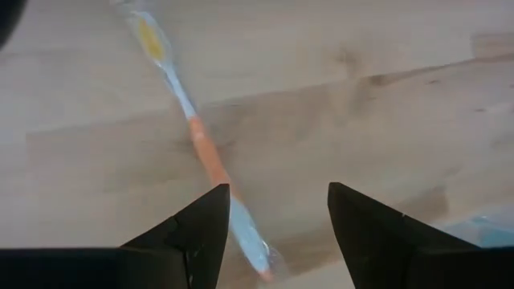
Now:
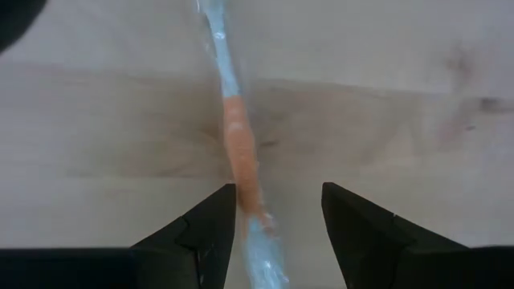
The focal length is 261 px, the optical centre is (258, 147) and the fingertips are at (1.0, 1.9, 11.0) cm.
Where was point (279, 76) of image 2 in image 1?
[222, 96]
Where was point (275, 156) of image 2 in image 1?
[237, 151]
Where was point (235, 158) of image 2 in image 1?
[204, 157]
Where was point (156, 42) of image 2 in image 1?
[136, 94]
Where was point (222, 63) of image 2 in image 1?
[180, 97]
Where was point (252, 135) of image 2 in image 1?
[211, 138]
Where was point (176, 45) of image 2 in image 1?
[149, 93]
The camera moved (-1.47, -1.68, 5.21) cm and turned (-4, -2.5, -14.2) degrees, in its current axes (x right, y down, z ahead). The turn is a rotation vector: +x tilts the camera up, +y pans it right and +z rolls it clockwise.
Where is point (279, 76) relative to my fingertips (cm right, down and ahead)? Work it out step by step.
Same point in image 1: (222, 96)
Lens distortion: small
Corrected for the turn = (222, 96) rotated by (4, 2.5, 14.2) degrees = (249, 71)
Disparity in x = 249 − 279 = -30 px
Pixels from centre = 249 − 258 = -9 px
Depth = (focal length × move right − pixels from centre × move ahead) ÷ disparity = (261 × (-1.47) − (-9) × 5.21) ÷ (-30) = (-383.67 − (-46.89)) ÷ (-30) = -336.78 ÷ (-30) = 11.2 cm
Right of the camera = (x − centre x) × depth ÷ focal length = (279 − 258) × 11.2 ÷ 261 = 0.9 cm
Down from the camera = (y − centre y) × depth ÷ focal length = (76 − 147) × 11.2 ÷ 261 = -3.0 cm
Offset = (right, down, depth) − fingertips = (0.9, -3.0, 11.2) − (1.0, 1.9, 11.0) = (-0.1, -4.9, 0.2) cm
Is that point where the fingertips would close? no
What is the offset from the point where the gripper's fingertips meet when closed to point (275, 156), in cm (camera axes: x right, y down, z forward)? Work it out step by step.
Same point in image 1: (237, 151)
Lens distortion: small
Corrected for the turn = (237, 151) rotated by (4, 2.5, 14.2) degrees = (250, 129)
Disparity in y = 129 − 156 = -27 px
Pixels from centre = 129 − 147 = -18 px
Depth = (focal length × move down − pixels from centre × move ahead) ÷ disparity = (261 × (-1.68) − (-18) × 5.21) ÷ (-27) = (-438.48 − (-93.78)) ÷ (-27) = -344.7 ÷ (-27) = 12.8 cm
Right of the camera = (x − centre x) × depth ÷ focal length = (275 − 258) × 12.8 ÷ 261 = 0.8 cm
Down from the camera = (y − centre y) × depth ÷ focal length = (156 − 147) × 12.8 ÷ 261 = 0.4 cm
Offset = (right, down, depth) − fingertips = (0.8, 0.4, 12.8) − (1.0, 1.9, 11.0) = (-0.2, -1.5, 1.8) cm
Is that point where the fingertips would close? no
